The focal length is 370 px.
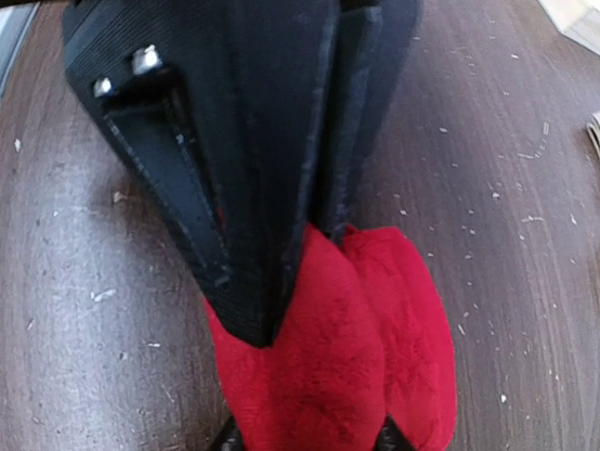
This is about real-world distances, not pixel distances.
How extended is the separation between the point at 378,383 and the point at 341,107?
5.6 centimetres

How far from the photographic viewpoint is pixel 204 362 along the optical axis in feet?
0.332

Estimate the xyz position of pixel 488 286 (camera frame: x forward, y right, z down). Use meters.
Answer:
(0.139, 0.079, 0.026)

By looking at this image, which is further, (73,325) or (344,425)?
(73,325)

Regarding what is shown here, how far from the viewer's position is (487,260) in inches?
5.65

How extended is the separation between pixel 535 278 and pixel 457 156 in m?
0.070

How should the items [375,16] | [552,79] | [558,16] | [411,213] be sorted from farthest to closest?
[558,16], [552,79], [411,213], [375,16]

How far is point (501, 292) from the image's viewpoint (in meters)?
0.141

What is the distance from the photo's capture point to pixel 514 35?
0.225 metres

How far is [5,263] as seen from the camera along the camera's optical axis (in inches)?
3.59

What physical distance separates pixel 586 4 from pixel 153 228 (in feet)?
1.309

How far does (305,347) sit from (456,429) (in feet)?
0.294

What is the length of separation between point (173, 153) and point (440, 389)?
0.341ft

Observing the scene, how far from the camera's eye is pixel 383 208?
0.136m

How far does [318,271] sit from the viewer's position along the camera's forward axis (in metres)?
0.073

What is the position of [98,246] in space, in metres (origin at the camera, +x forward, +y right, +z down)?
(0.103, -0.063, 0.006)

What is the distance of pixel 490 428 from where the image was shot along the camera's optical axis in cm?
11.9

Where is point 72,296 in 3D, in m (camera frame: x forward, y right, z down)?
(0.096, -0.069, 0.021)

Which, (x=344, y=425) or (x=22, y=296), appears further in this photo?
(x=22, y=296)

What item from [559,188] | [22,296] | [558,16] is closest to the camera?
[22,296]

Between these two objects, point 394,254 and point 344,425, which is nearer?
point 344,425

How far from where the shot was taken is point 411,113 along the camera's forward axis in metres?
0.156

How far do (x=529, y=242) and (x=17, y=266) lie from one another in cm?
21.0
